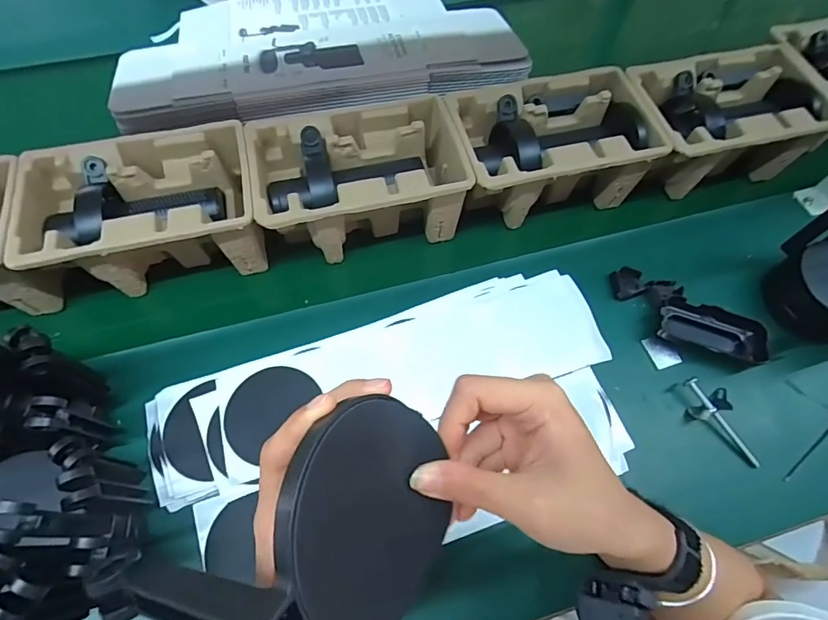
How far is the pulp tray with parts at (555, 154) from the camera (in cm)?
55.2
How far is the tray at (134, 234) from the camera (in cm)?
49.6
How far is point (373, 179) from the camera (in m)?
0.48
